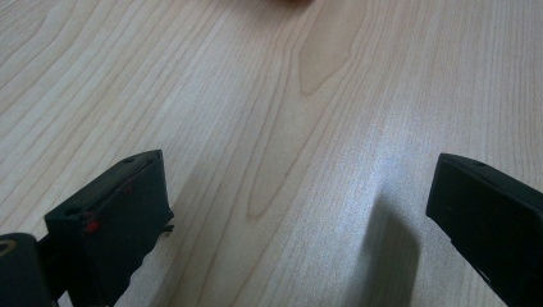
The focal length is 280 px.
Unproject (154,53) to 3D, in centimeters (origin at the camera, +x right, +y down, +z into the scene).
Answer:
(-5.5, -4.7, 12.9)

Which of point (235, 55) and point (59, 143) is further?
point (235, 55)

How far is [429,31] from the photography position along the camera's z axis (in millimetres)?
146

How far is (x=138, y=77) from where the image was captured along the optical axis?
123mm

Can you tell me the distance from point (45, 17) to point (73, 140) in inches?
2.85

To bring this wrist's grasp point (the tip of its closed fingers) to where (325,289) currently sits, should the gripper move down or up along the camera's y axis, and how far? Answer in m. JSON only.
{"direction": "down", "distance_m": 0.038}

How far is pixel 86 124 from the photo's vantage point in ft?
0.369

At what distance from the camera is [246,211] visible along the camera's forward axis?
0.336 ft

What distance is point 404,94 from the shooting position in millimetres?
128

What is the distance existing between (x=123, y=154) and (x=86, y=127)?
21 mm

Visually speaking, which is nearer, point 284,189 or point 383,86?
point 284,189

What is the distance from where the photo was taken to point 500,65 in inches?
5.47

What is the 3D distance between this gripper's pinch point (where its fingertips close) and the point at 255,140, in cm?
2.1

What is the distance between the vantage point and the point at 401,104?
0.413ft

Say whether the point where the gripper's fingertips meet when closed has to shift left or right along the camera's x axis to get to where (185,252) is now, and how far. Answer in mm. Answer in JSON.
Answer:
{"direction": "left", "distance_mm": 39}

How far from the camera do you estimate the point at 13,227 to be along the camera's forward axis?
9.6 centimetres

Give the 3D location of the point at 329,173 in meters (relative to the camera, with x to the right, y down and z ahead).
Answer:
(0.023, 0.008, 0.110)

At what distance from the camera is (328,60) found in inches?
5.25

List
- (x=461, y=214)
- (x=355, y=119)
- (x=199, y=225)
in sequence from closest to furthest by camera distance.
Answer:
(x=461, y=214) < (x=199, y=225) < (x=355, y=119)

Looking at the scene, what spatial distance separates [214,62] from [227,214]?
7.1 centimetres

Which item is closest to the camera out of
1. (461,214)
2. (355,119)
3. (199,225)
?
(461,214)

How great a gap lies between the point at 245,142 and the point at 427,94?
0.288 feet

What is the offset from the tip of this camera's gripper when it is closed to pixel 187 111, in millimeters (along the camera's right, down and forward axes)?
(-45, -25, 4)

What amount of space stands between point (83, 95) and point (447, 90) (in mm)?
164

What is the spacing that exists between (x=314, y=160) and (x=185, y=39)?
86mm

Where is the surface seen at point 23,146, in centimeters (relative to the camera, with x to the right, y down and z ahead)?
(-9.6, -0.3, 10.7)
